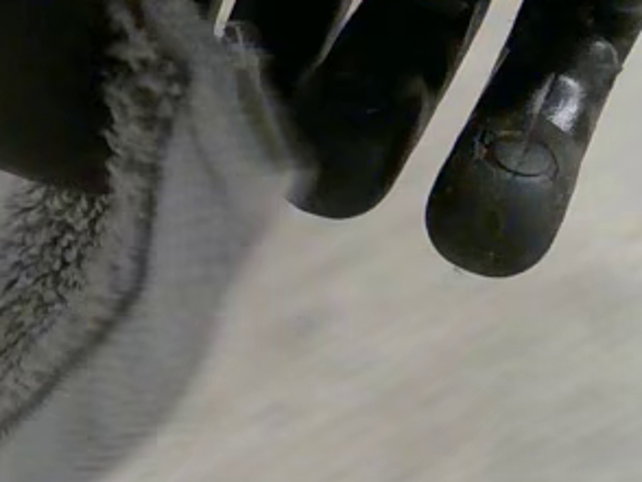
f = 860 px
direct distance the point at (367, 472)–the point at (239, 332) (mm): 128
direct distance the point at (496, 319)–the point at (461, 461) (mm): 98
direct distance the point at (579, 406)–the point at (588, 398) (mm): 8
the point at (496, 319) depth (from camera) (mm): 595
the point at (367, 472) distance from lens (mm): 573
